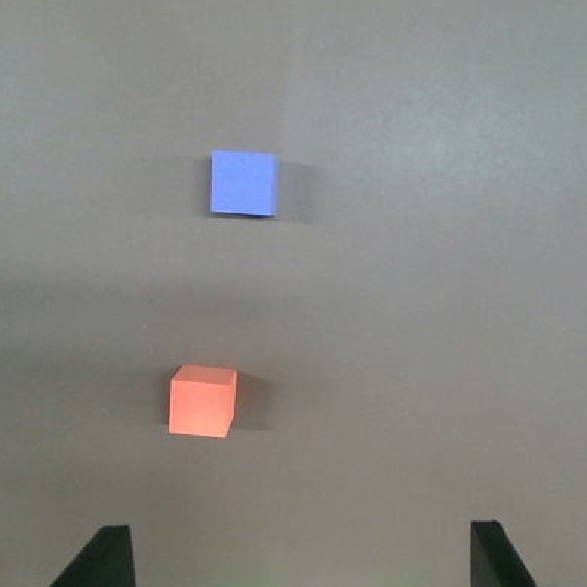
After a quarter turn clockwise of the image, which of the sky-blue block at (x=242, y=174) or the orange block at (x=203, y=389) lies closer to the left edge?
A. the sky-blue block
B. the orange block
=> B
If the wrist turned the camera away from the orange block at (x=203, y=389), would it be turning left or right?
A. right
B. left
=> A
